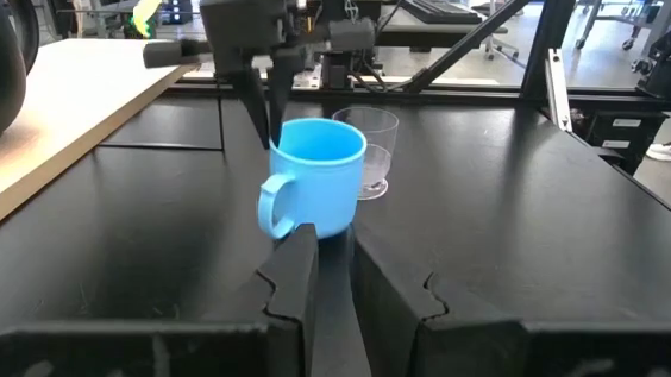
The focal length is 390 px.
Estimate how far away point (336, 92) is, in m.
0.73
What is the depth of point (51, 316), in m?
0.30
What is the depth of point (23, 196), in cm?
19.4
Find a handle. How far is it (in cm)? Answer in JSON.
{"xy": [277, 230], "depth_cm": 32.5}
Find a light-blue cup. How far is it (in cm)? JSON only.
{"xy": [312, 186], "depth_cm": 30.8}
